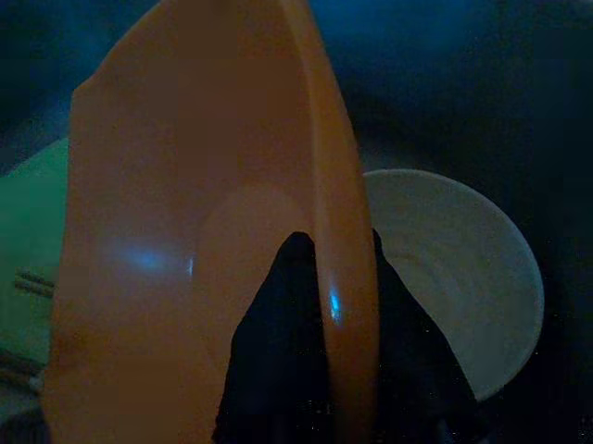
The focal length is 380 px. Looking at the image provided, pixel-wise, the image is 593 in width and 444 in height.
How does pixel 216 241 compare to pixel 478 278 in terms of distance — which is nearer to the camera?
pixel 216 241

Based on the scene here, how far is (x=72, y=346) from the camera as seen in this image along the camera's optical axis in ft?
0.635

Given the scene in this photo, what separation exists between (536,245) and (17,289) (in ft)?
1.170

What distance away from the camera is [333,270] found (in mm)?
62

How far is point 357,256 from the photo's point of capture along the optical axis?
6.3 centimetres

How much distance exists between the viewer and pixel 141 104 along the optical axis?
0.582 feet

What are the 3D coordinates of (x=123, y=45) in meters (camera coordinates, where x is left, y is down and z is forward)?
(0.075, -0.075, 0.160)

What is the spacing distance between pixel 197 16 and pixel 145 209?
10.5cm

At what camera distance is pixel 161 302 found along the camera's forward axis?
188 mm

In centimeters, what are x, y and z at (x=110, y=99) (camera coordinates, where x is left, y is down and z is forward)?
(9.2, -5.9, 18.3)

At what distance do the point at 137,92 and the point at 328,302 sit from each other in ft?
0.515

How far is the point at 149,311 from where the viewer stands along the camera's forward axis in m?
0.189

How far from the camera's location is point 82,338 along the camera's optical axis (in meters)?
0.194

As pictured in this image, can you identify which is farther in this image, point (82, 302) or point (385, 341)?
point (82, 302)

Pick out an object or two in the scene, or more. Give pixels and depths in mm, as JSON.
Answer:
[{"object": "white bowl", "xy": [454, 269], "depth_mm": 255}]

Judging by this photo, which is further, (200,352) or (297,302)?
(200,352)

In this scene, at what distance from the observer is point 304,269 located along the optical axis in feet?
0.229
